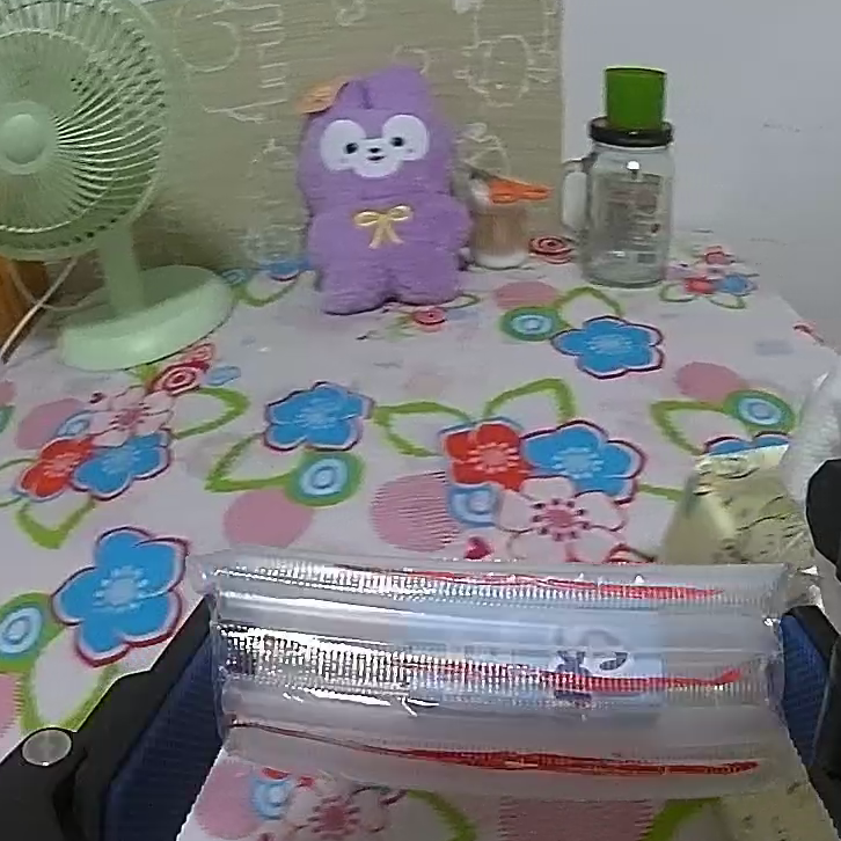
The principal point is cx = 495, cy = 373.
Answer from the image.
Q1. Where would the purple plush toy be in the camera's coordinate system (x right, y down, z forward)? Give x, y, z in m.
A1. -0.097, -0.140, 0.560

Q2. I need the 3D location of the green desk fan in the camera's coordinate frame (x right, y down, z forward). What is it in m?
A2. -0.301, -0.209, 0.361

